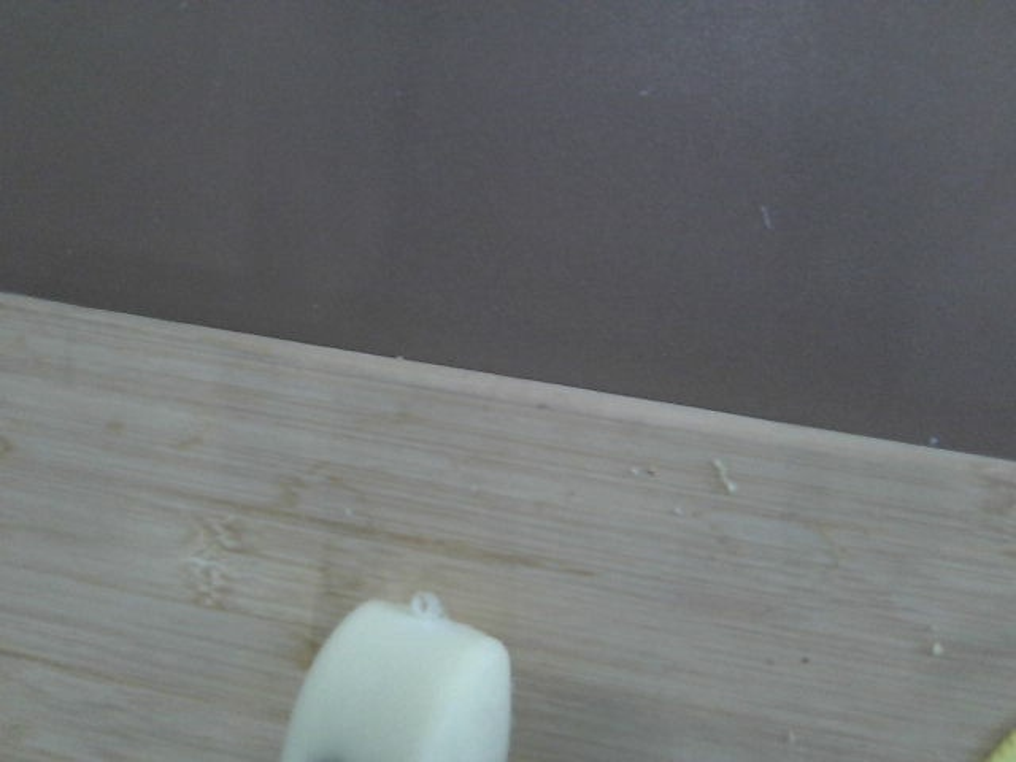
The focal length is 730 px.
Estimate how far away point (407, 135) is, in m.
0.177
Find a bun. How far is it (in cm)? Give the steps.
Position in the image: (404, 686)
Edges: (305, 677), (511, 677)
Span in pixels = 511 - 305 = 206 px
Actual span: about 4.1 cm
Depth = focal length * actual span / span in pixels = 730 * 4.1 / 206 = 14.5 cm
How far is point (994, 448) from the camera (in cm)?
16.7
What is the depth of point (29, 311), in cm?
16.9
